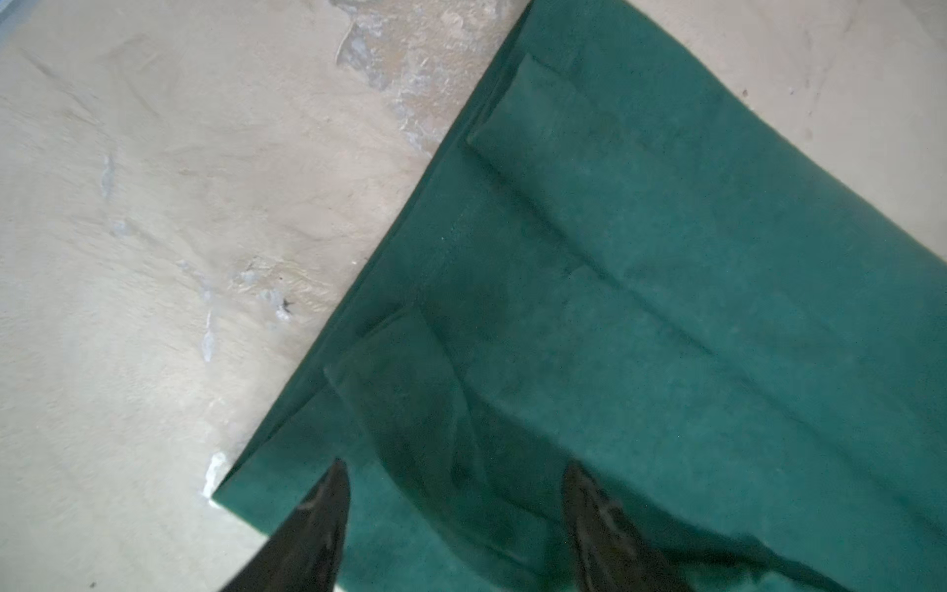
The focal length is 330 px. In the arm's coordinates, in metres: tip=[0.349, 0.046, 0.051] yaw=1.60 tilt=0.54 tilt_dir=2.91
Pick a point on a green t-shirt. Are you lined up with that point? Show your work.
Green t-shirt: at (666, 307)
Where the gripper would land: (438, 432)
Offset right in the image ≈ 0.090 m
Offset up in the image ≈ 0.045 m
Image right, in the arm's axes = (cos(yaw), sin(yaw)) = (cos(1.60), sin(1.60)) = (-0.029, 1.000)
Image up, in the arm's axes = (-sin(yaw), cos(yaw)) = (-1.000, -0.029)
Move = offset right · image right + offset up · image up = 0.090 · (-0.029, 1.000) + 0.045 · (-1.000, -0.029) = (-0.048, 0.089) m
Goal = tip + move = (0.349, 0.046) + (-0.048, 0.089) = (0.301, 0.135) m
Length of the move = √((-0.048)² + 0.089²) = 0.101 m
Lined up (within 0.02 m)? 0.101 ≥ 0.02, so no
